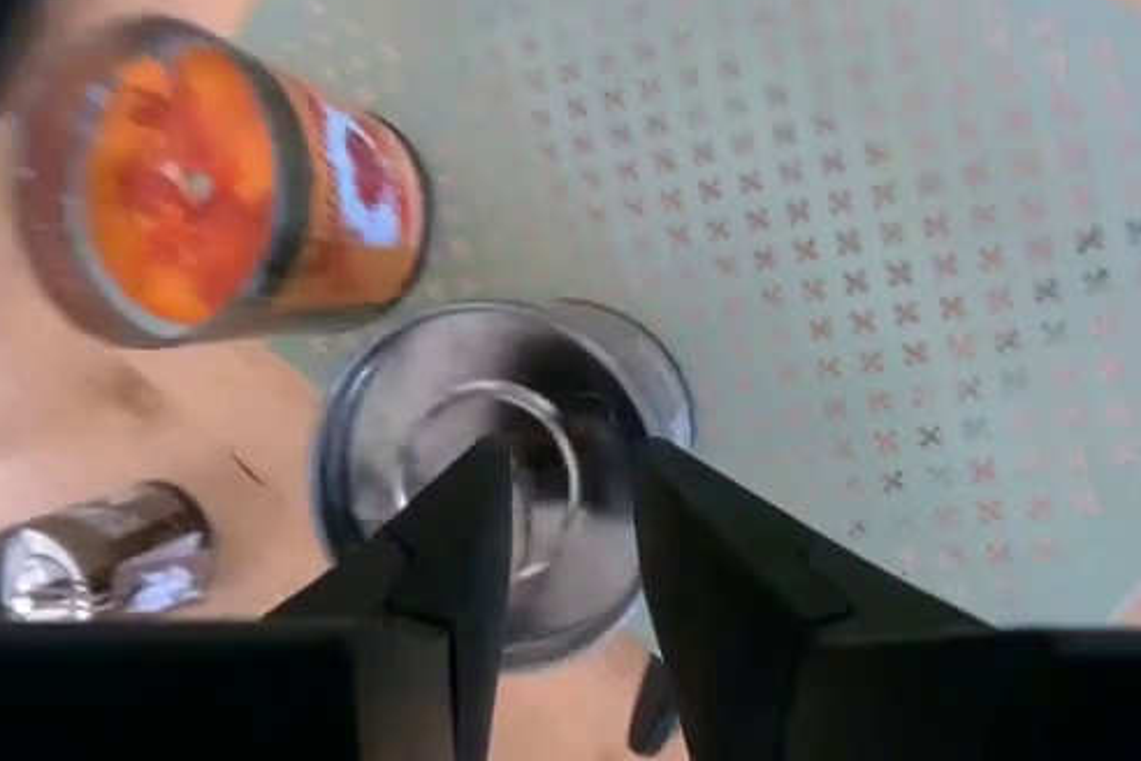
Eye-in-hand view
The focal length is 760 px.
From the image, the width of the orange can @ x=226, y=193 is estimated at 6.7 cm.
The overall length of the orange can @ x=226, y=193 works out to 10.7 cm.
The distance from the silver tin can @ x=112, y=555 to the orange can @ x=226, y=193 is 25.8 cm.
